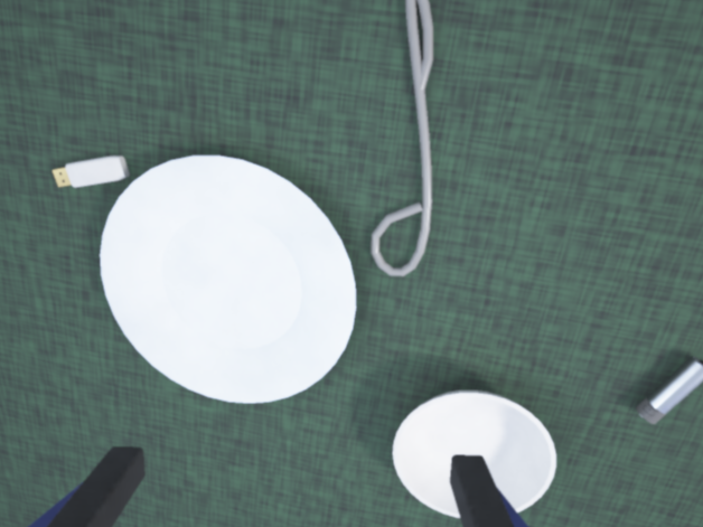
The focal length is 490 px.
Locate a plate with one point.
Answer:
(227, 279)

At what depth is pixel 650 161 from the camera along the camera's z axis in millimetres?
277

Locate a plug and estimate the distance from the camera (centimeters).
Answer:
(92, 171), 33.1 centimeters

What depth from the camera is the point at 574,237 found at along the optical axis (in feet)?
0.98

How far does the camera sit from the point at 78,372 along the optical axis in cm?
40.6

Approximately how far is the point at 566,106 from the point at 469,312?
0.14 m

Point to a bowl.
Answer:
(479, 433)

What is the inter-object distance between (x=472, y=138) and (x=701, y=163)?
0.13 m

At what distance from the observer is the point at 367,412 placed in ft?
1.22

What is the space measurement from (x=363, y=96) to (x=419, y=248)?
0.328 ft

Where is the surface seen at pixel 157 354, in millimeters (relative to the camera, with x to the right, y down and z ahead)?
(-147, 69, 368)

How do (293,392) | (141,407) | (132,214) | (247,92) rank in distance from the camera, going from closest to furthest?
1. (247,92)
2. (132,214)
3. (293,392)
4. (141,407)

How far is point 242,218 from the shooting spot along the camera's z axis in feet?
1.07

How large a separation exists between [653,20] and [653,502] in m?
0.33

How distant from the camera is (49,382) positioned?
1.365ft

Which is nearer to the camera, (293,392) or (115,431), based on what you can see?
(293,392)

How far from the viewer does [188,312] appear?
1.187 ft

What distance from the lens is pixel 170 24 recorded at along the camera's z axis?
294 mm

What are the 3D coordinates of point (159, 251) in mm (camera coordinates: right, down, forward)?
(-137, -9, 346)

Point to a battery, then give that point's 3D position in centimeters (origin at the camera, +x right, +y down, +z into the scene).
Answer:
(673, 389), at (20.6, 8.1, 31.0)

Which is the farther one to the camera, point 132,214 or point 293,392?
point 293,392
